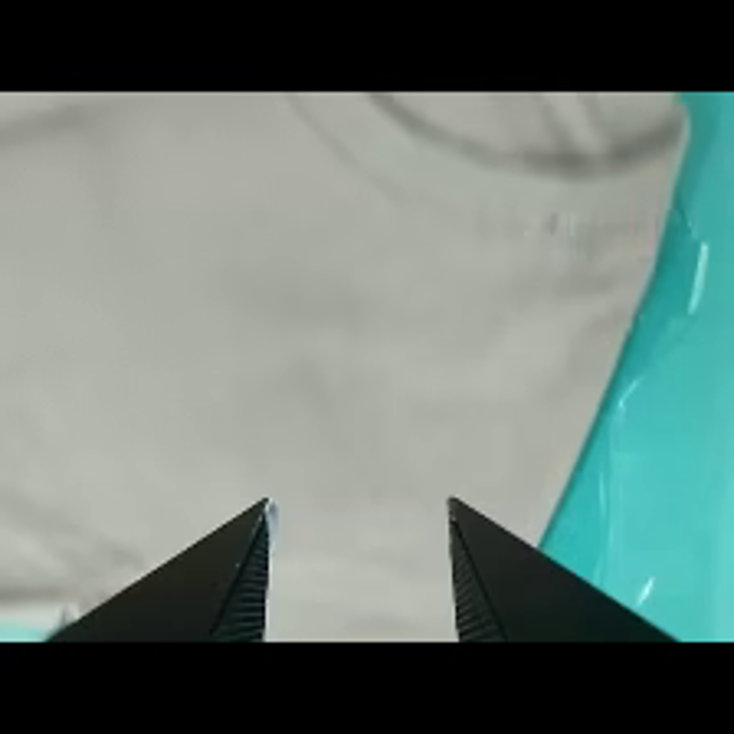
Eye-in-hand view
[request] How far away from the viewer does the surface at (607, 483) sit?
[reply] 29.0 centimetres
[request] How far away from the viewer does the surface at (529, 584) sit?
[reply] 12.0 centimetres
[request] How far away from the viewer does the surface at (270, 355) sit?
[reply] 30.8 centimetres
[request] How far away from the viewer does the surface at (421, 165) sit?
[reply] 26.3 centimetres
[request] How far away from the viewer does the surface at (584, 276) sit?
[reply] 26.2 centimetres
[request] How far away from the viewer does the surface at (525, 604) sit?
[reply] 11.4 centimetres
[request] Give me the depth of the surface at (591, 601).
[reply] 11.4 centimetres
